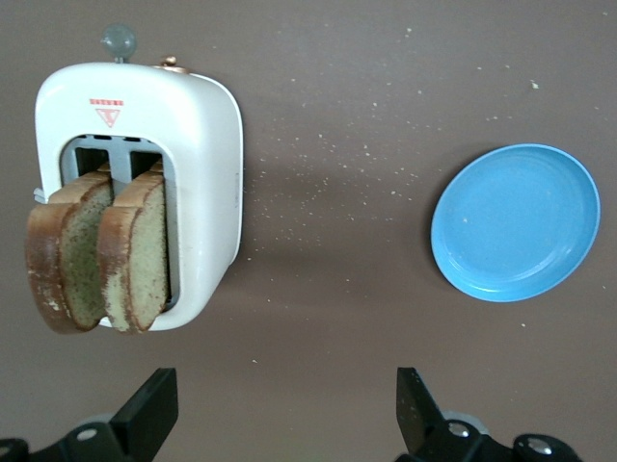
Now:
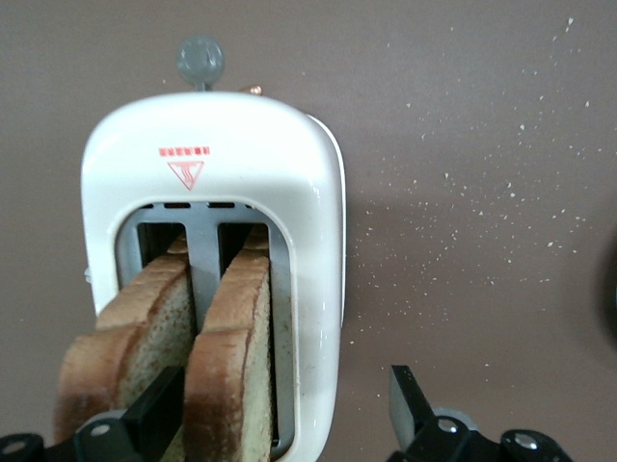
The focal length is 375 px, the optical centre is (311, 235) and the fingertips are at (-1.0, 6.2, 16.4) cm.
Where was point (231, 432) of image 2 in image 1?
[122, 253]
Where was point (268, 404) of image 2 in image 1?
[163, 271]
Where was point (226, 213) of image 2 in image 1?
[135, 144]
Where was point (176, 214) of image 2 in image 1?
[102, 143]
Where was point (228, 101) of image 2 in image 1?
[136, 72]
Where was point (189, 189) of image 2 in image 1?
[110, 127]
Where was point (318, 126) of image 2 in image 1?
[216, 92]
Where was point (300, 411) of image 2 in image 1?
[183, 276]
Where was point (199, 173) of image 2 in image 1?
[116, 117]
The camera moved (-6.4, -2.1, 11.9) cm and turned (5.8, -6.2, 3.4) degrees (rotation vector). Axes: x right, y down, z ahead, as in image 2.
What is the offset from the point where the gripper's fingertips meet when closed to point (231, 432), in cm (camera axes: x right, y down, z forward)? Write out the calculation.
Same point in image 1: (122, 253)
Lens distortion: small
Corrected for the turn = (122, 253) rotated by (-5.8, 6.2, -3.4) degrees = (171, 299)
Parallax in y = 299 - 432 = -133 px
Pixels from centre = 299 - 235 = 64 px
Depth = (focal length * move down - pixels from centre * move ahead) / parallax = (375 * (-2.1) - 64 * 11.9) / (-133) = (-787.5 - 761.6) / (-133) = -1549.1 / (-133) = 11.6 cm
Right of the camera ~ -2.5 cm
Down from the camera ~ 6.2 cm
Offset = (right, down, depth) - fingertips = (-2.5, 6.2, 11.6) - (-1.0, 6.2, 16.4) = (-1.5, 0.0, -4.8) cm
Would closing now pinch that exact spot? maybe
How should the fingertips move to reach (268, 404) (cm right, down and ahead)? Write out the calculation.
Same point in image 1: (163, 271)
Lens distortion: small
Corrected for the turn = (163, 271) rotated by (-5.8, 6.2, -3.4) degrees = (210, 315)
Parallax in y = 315 - 404 = -89 px
Pixels from centre = 315 - 235 = 80 px
Depth = (focal length * move down - pixels from centre * move ahead) / parallax = (375 * (-2.1) - 80 * 11.9) / (-89) = (-787.5 - 952) / (-89) = -1739.5 / (-89) = 19.5 cm
Right of the camera ~ -2.3 cm
Down from the camera ~ 9.0 cm
Offset = (right, down, depth) - fingertips = (-2.3, 9.0, 19.5) - (-1.0, 6.2, 16.4) = (-1.3, 2.8, 3.1) cm
Would closing now pinch that exact spot? no
